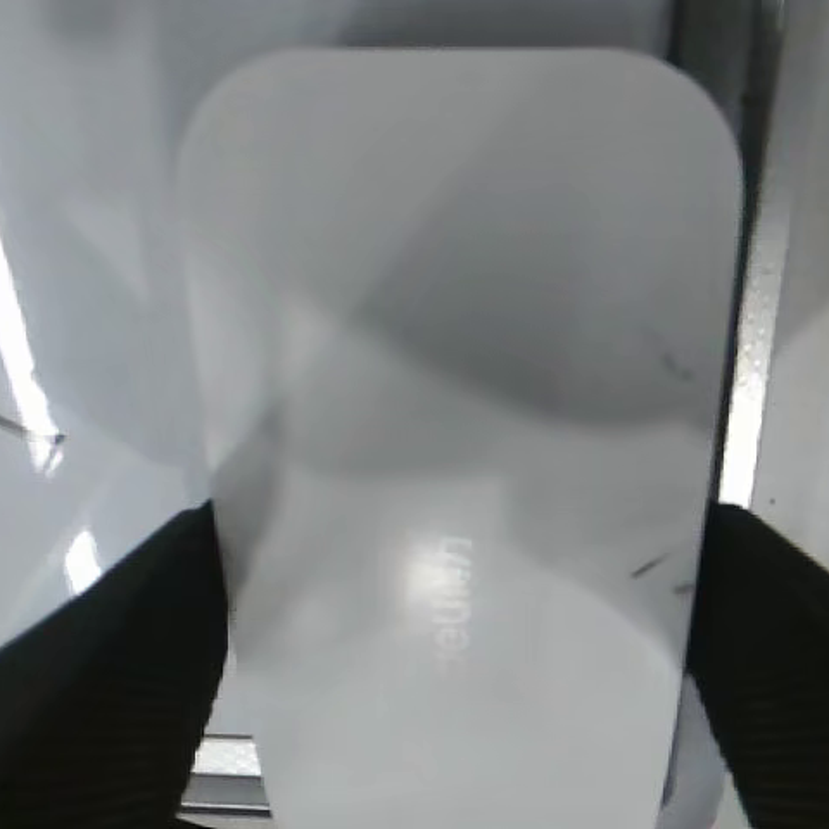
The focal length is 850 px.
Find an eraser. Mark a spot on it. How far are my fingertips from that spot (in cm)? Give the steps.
Where the fingertips would meet: at (453, 560), depth ≈ 12.1 cm
Eraser: at (458, 449), depth ≈ 9.9 cm
Forward = object depth - fingertip depth = 9.9 - 12.1 = -2.2 cm
Right of the fingertips ≈ 0.1 cm
Down from the fingertips ≈ -1.8 cm
Distance = sqrt(forward^2 + right^2 + down^2) = sqrt((-2.2)^2 + 0.1^2 + (-1.8)^2) = 2.8 cm
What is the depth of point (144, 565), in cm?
9.7
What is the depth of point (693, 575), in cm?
10.4
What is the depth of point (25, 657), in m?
0.08
